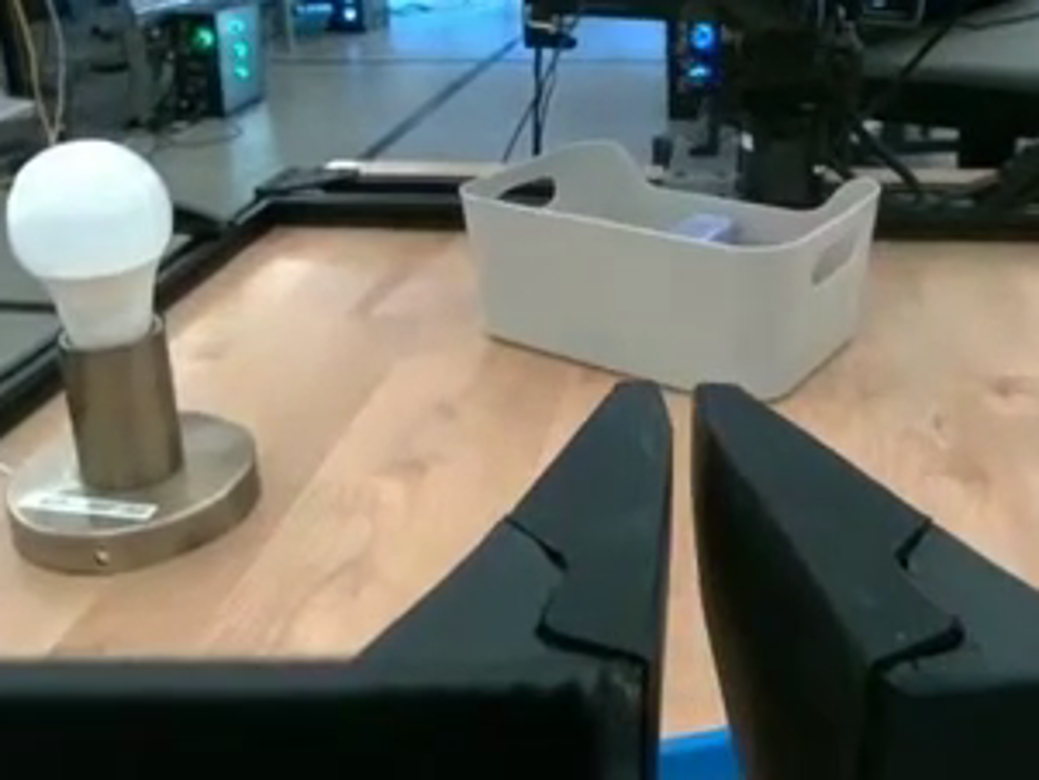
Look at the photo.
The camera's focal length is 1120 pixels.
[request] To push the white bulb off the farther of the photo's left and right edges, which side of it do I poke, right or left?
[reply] left
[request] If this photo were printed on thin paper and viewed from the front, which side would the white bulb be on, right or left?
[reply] left
